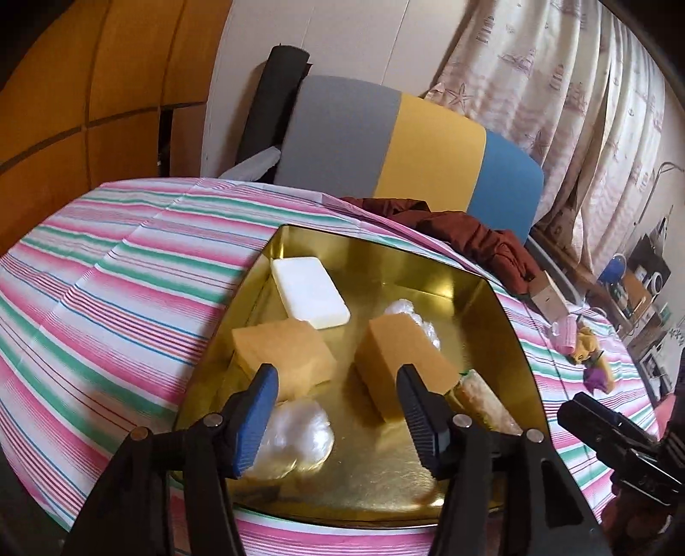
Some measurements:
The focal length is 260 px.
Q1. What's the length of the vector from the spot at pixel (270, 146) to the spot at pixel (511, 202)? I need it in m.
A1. Around 1.039 m, point to point.

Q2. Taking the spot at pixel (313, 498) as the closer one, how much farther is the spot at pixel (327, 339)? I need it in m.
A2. The spot at pixel (327, 339) is 0.108 m farther back.

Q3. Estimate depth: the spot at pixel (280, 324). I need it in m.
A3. 0.208 m from the camera.

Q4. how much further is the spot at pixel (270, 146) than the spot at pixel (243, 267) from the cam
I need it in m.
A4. Close to 0.609 m.

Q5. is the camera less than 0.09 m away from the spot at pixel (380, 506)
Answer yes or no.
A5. no

